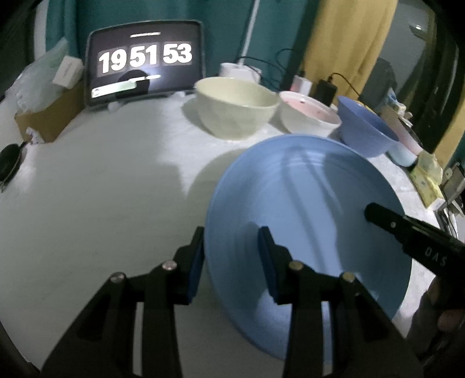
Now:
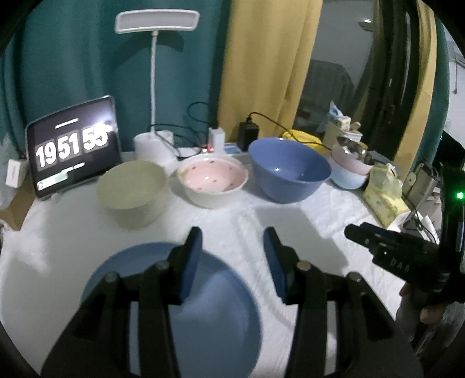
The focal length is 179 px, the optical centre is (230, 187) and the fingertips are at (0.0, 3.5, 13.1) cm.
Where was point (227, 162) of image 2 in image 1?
[316, 106]
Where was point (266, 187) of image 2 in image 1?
[348, 135]
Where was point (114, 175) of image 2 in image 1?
[216, 82]
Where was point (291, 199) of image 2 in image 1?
[365, 152]
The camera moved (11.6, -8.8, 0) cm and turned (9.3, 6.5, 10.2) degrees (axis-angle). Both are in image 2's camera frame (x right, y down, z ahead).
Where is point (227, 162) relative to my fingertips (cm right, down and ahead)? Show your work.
In image 1: (316, 106)
Lens distortion: too large to triangulate
Depth by eye ~ 34.7 cm
Right of the camera = (x - centre x) * depth / focal length = (227 - 230) * 34.7 / 179 = -0.6 cm
Down from the camera = (y - centre y) * depth / focal length = (162 - 187) * 34.7 / 179 = -4.8 cm
Offset = (right, down, depth) - fingertips = (-0.6, -4.8, 34.7) - (0.0, 3.5, 13.1) = (-0.6, -8.3, 21.6) cm
If I closed now, would that point be between the fingertips? no
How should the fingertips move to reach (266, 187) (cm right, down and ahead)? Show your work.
In image 1: (348, 135)
Lens distortion: too large to triangulate
Depth by eye ~ 31.2 cm
Right of the camera = (x - centre x) * depth / focal length = (266 - 230) * 31.2 / 179 = 6.3 cm
Down from the camera = (y - centre y) * depth / focal length = (187 - 187) * 31.2 / 179 = 0.0 cm
Offset = (right, down, depth) - fingertips = (6.3, 0.0, 31.2) - (0.0, 3.5, 13.1) = (6.3, -3.5, 18.1) cm
If I closed now, would that point be between the fingertips? no
